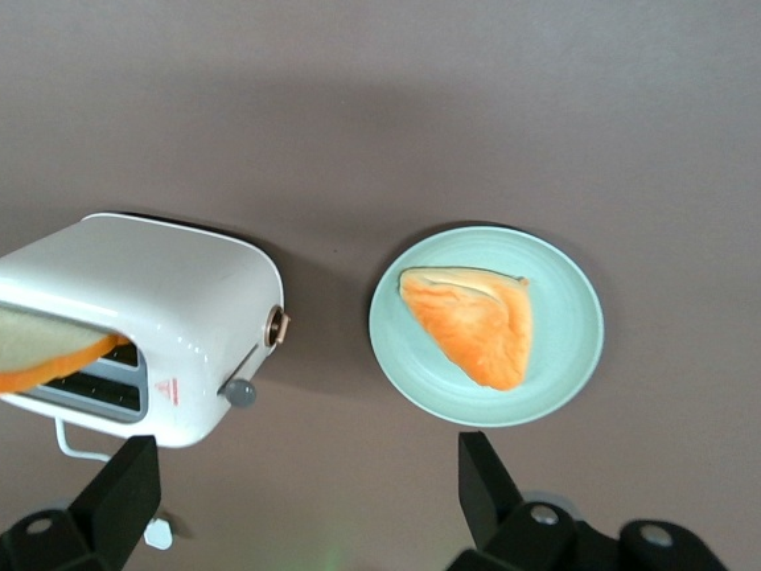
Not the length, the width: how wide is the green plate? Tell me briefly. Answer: Looks like 7.9 inches.
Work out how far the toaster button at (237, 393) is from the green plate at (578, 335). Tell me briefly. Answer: That's roughly 11.5 inches.
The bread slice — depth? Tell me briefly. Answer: Looks like 13.1 inches.
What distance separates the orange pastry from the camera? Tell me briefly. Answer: I'd say 16.6 inches.
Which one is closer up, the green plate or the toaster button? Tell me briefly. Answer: Going with the toaster button.
